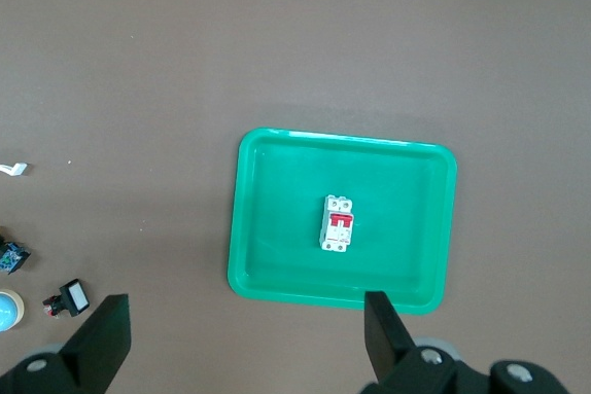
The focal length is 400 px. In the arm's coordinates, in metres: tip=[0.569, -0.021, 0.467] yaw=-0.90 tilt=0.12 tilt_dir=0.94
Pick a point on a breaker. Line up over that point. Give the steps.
Breaker: at (336, 221)
Going straight down, the gripper lands at: (273, 191)
Gap right in the image ≈ 0.091 m
Gap up in the image ≈ -0.039 m
Image right, in the arm's axes = (cos(yaw), sin(yaw)) = (cos(-0.90), sin(-0.90)) = (0.622, -0.783)
Image up, in the arm's axes = (-sin(yaw), cos(yaw)) = (0.783, 0.622)
Move = gap right × image right + gap up × image up = 0.091 × (0.622, -0.783) + (-0.039) × (0.783, 0.622) = (0.026, -0.096) m
Target = tip + move = (0.569, -0.021) + (0.026, -0.096) = (0.595, -0.117) m
Length of the move = √(0.026² + (-0.096)²) = 0.099 m
Lined up to begin with (within 0.02 m)? 0.099 ≥ 0.02, so no
